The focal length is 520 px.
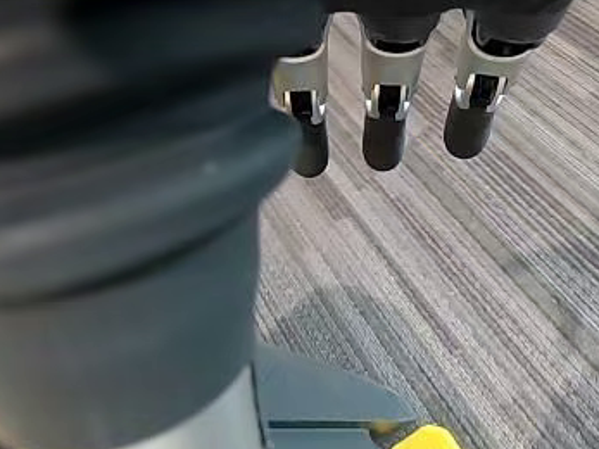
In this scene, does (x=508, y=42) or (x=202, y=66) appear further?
(x=508, y=42)

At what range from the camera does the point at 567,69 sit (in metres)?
0.61

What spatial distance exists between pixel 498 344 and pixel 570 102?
30.3 cm

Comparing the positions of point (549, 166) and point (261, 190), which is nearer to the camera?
point (261, 190)

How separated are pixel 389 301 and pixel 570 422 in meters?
0.24

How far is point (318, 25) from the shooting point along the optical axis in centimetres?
6.2

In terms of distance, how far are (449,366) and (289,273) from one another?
0.881 feet

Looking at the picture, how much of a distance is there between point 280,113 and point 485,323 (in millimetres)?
588

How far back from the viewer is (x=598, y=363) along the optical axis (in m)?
0.52

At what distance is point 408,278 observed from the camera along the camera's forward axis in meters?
0.66

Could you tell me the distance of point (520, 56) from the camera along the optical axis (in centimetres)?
12.9

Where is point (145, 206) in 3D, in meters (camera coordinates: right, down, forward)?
(-0.015, -0.002, 0.053)

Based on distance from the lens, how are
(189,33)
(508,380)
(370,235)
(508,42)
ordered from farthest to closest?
(370,235) → (508,380) → (508,42) → (189,33)

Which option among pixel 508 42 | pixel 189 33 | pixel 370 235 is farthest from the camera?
pixel 370 235

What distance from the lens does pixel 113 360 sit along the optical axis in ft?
0.20

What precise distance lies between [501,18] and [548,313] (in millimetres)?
532

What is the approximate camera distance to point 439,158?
675mm

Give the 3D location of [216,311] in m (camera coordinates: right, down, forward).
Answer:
(-0.010, 0.010, 0.065)

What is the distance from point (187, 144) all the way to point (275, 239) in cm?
74.8

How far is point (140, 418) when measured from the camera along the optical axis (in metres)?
0.07

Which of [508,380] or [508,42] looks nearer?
[508,42]

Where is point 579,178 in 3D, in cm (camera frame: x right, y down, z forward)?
(32.2, -5.2, 57.0)

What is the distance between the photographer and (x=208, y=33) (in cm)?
5.0
